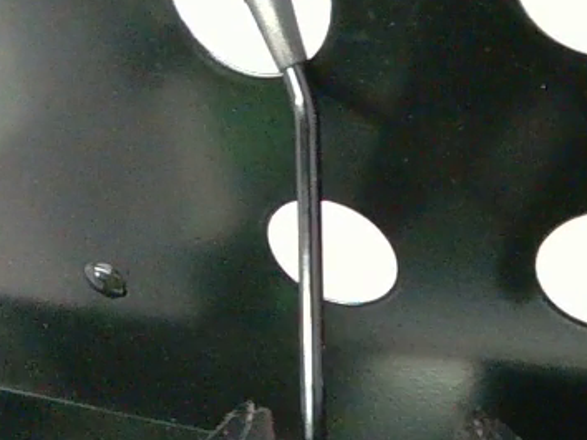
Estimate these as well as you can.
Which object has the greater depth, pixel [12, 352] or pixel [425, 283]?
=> pixel [12, 352]
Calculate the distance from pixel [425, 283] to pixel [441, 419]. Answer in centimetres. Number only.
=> 3.6
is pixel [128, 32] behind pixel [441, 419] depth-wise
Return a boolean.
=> False
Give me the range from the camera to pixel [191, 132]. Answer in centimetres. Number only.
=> 10.4
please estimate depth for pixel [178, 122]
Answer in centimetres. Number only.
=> 10.4
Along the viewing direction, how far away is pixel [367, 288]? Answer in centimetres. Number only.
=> 10.8
